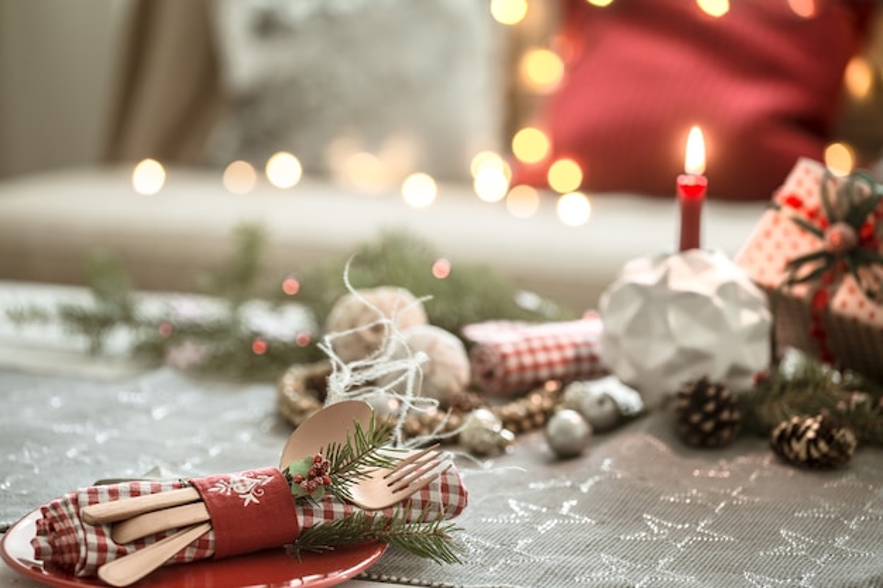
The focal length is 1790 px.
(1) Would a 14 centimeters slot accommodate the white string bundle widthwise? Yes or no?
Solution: Yes
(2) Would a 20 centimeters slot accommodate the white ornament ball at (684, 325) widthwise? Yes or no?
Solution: Yes
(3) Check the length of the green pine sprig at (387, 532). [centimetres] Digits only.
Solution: 9.2
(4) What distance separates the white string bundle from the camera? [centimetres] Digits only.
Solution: 107.5
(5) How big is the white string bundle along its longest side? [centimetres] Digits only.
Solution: 11.5
